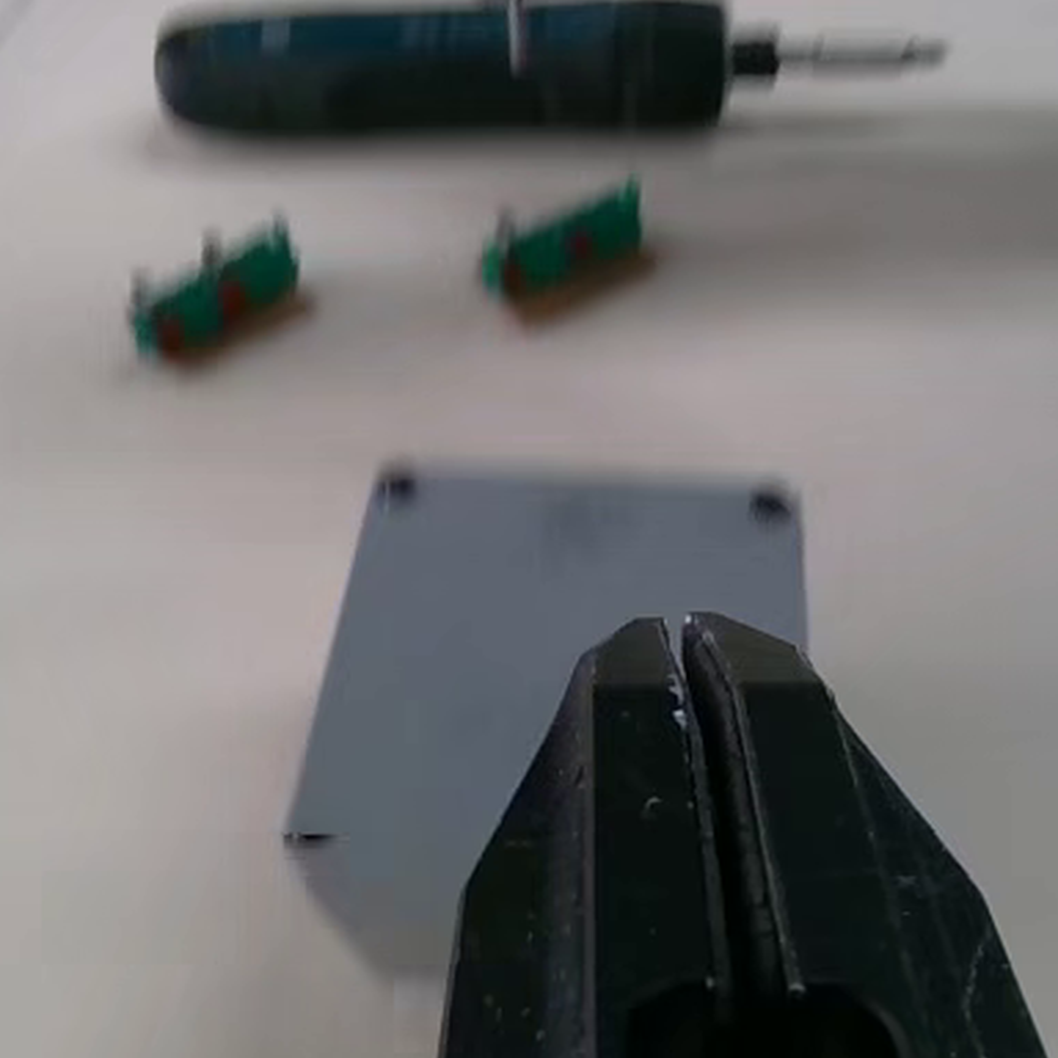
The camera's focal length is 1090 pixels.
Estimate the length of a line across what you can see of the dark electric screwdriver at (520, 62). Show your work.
Real size ~ 25.2 cm
Edges: (158, 69), (940, 56)
Size in pixels = sqrt((940 - 158)**2 + (69 - 56)**2) = 782 px
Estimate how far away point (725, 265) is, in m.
0.307
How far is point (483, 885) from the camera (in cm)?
6.3
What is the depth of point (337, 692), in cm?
16.3
